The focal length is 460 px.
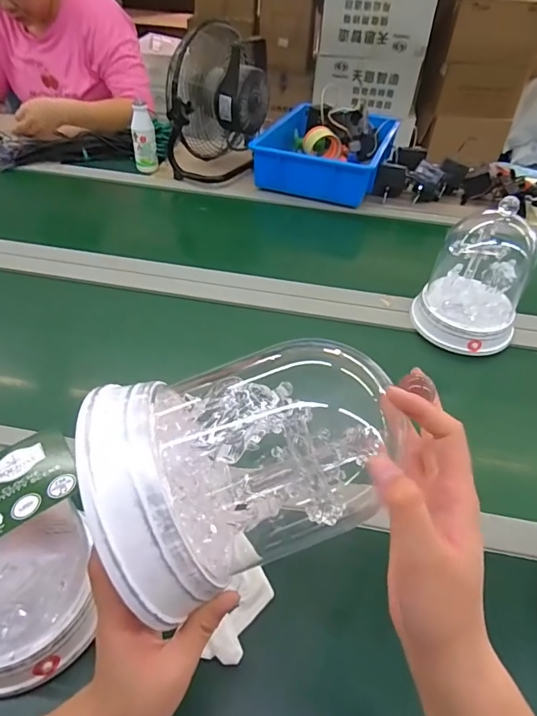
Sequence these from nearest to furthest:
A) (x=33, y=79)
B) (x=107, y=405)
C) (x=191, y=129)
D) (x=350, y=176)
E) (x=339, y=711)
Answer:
(x=107, y=405) < (x=339, y=711) < (x=350, y=176) < (x=191, y=129) < (x=33, y=79)

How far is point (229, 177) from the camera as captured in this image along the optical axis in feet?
3.401

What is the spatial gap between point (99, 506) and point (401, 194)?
0.974 m

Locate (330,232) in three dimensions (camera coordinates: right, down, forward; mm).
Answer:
(139, -284, 1034)

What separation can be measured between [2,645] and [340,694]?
0.905 feet

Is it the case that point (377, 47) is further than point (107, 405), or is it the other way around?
point (377, 47)

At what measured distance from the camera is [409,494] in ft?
0.748

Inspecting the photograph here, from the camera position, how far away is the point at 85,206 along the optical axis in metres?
1.589

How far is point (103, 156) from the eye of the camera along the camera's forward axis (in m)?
1.051

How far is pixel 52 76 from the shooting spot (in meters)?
1.182

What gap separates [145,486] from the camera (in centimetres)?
23.6

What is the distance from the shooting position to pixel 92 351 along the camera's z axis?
157.5 centimetres

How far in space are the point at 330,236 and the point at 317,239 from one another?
0.099 feet

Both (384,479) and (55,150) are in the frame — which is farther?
(55,150)

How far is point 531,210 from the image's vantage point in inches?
39.58

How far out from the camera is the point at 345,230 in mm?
1024

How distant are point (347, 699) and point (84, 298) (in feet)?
4.419

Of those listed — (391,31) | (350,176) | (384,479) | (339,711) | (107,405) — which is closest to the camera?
(384,479)

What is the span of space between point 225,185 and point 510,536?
34.52 inches

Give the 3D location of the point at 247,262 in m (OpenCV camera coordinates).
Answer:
(-0.050, -0.235, 1.122)

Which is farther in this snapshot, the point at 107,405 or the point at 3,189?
the point at 3,189

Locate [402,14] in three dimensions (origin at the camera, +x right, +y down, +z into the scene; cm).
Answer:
(67.3, -172.6, 229.7)

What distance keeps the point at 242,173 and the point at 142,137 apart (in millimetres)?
225
